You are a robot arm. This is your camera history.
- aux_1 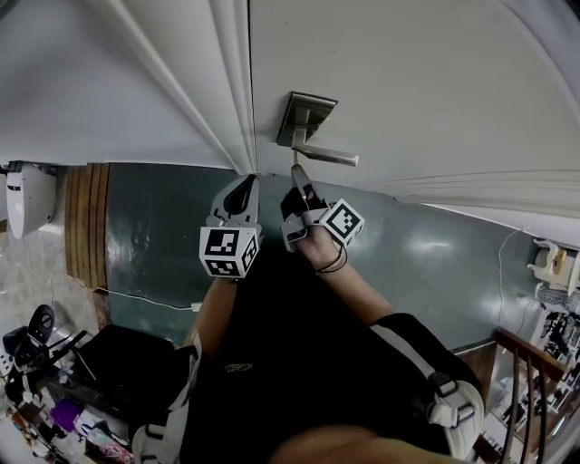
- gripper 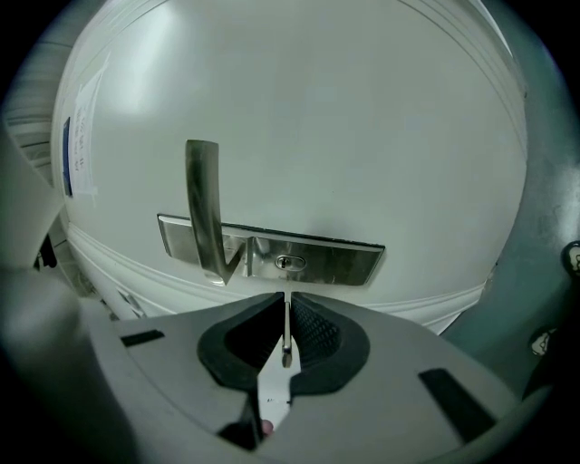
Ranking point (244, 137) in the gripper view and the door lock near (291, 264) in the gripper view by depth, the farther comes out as the door lock near (291, 264) in the gripper view.
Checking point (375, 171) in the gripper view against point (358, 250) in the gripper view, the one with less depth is point (375, 171) in the gripper view.
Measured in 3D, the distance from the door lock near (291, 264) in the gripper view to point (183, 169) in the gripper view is 177mm.
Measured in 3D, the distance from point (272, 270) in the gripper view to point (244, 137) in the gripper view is 160mm.
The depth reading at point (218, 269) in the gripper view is 115mm.
